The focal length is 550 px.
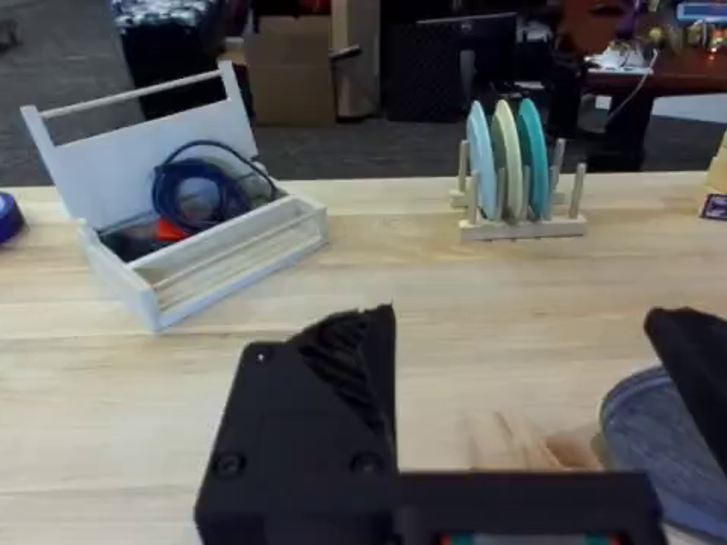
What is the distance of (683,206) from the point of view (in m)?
0.58

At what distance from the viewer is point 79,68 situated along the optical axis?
4201 millimetres

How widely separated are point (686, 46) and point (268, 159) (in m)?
1.90

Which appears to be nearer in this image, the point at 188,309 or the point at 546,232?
the point at 188,309

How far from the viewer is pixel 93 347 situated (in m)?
0.44

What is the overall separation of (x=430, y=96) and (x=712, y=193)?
2673mm

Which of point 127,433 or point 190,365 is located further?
point 190,365

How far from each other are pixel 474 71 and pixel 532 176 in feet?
9.06

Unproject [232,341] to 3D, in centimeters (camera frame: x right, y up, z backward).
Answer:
(-10.2, -5.4, -43.8)

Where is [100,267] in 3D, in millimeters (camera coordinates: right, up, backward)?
(-222, 4, -482)

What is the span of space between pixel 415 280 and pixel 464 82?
9.055 feet

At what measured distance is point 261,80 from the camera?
3034 mm

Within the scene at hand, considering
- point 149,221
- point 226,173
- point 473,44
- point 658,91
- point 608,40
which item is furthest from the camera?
point 473,44

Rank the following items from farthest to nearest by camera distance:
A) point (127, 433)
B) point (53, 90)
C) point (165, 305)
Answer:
point (53, 90)
point (165, 305)
point (127, 433)

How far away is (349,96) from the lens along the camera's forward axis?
3.12 meters

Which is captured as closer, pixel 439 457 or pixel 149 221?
pixel 439 457

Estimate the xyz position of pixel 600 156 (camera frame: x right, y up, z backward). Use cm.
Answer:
(65.6, 32.0, -149.1)

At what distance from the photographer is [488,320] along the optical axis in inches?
17.48

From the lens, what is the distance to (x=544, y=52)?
10.603 feet

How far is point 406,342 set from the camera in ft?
1.40

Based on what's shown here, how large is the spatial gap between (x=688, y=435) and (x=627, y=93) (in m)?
1.27

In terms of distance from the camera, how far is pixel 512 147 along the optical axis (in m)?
0.49

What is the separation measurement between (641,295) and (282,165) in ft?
7.97
